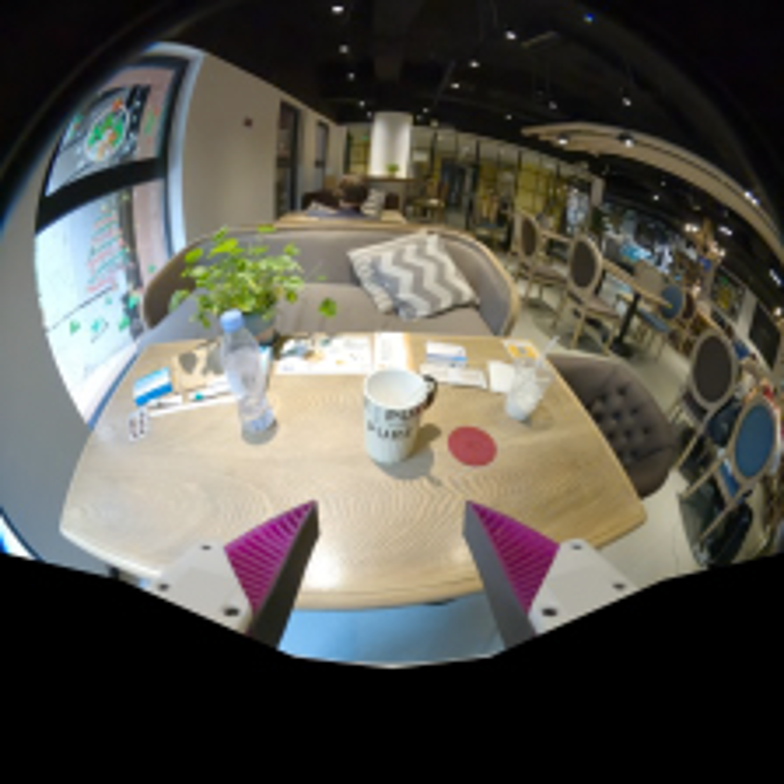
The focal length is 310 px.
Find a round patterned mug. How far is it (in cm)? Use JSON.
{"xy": [397, 418], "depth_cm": 40.5}
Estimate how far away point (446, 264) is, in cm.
138.2
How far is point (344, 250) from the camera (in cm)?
147.4
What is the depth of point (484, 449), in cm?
52.1
